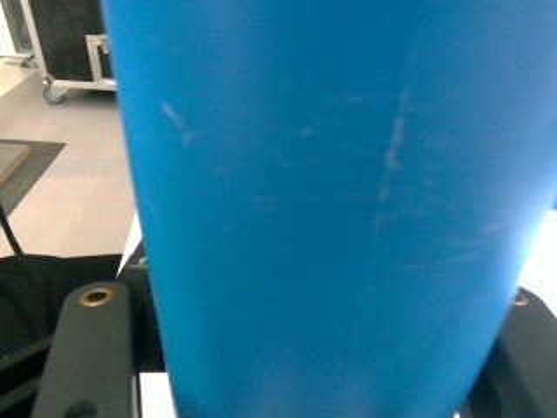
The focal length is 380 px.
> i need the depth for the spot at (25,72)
approx. 224.3 centimetres
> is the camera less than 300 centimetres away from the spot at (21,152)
yes
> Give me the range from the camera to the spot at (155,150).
approx. 4.3 centimetres
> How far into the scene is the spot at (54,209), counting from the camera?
approx. 126.2 centimetres
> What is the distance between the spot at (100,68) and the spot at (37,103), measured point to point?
approx. 41.0 centimetres
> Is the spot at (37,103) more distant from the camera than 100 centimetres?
yes
